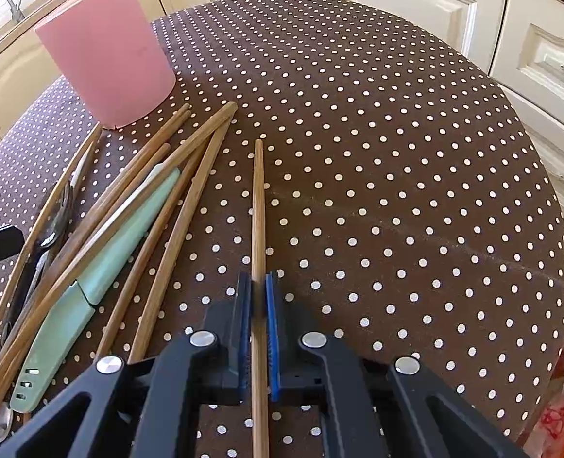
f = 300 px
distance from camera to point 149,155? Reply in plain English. In this image, the depth of point 149,155 is roughly 177 millimetres.
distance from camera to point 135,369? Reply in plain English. In this image, the depth of point 135,369 is roughly 68 millimetres.
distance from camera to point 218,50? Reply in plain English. In this image, the depth of point 218,50 is roughly 233 millimetres.
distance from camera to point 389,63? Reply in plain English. In this image, the depth of point 389,63 is roughly 191 millimetres.
